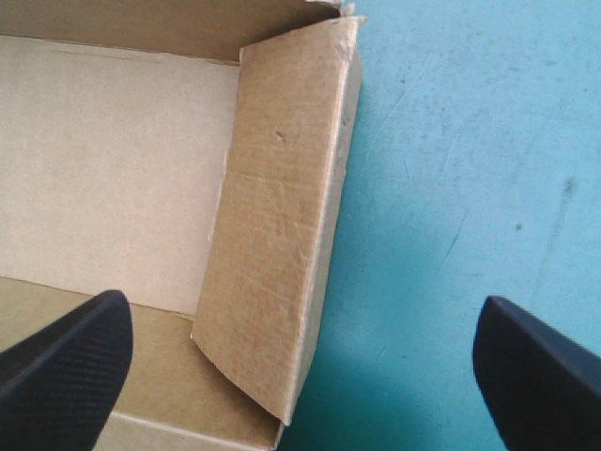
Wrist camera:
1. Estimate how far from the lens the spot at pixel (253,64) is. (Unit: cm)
26.1 cm
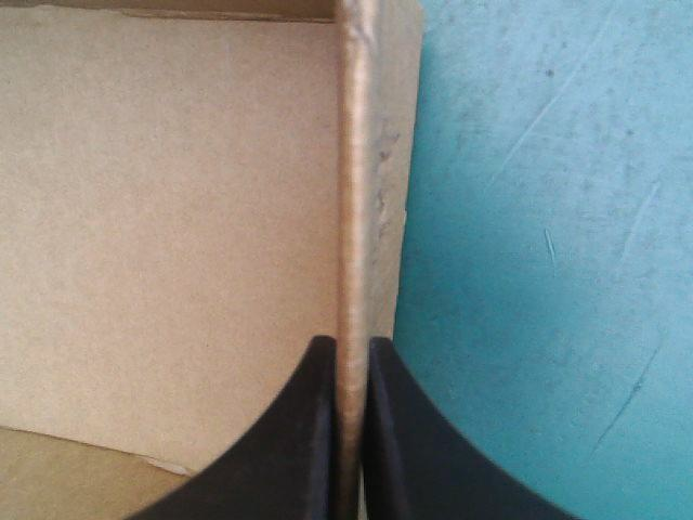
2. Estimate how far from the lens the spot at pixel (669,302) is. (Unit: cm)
17.5 cm
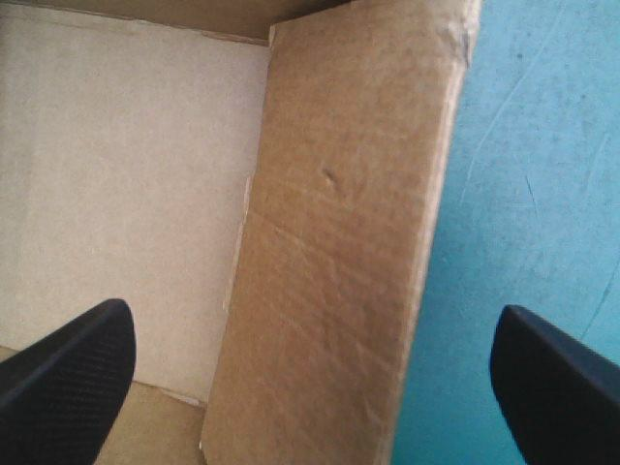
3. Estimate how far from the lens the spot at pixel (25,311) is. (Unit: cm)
25.6 cm
